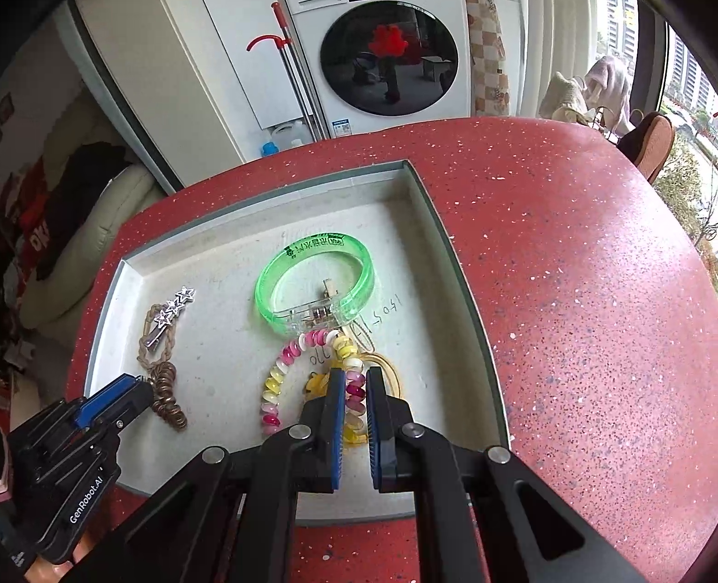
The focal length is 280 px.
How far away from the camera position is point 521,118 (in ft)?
0.88

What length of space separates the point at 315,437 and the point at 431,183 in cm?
21.5

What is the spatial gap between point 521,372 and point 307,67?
1.06 m

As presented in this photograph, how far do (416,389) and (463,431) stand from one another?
3.4 cm

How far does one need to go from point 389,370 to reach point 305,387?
4.8 cm

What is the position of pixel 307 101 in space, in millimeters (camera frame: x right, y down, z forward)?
(-157, -602, 732)

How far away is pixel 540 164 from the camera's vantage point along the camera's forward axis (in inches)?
8.63

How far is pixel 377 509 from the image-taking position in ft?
0.36

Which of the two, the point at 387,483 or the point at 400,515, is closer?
the point at 387,483

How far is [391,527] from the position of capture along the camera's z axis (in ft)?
0.34

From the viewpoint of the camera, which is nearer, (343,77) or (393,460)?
(393,460)

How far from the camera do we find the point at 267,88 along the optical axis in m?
0.83

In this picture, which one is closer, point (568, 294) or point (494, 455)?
point (494, 455)

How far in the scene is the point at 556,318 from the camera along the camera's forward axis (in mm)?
144

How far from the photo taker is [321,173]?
0.864 ft

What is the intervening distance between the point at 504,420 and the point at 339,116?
113.7 centimetres

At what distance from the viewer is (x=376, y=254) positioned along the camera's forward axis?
18.9 cm

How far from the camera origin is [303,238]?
0.21m

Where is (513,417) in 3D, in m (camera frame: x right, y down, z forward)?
(0.083, 0.066, 0.122)

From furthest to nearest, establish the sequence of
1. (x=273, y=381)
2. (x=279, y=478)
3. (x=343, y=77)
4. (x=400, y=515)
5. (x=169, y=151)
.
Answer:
(x=343, y=77) → (x=169, y=151) → (x=273, y=381) → (x=400, y=515) → (x=279, y=478)

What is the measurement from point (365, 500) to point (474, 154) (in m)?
0.29

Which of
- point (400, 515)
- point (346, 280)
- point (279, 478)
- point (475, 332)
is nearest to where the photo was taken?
point (279, 478)

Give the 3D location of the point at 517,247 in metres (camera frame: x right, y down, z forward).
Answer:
(0.112, -0.032, 0.176)
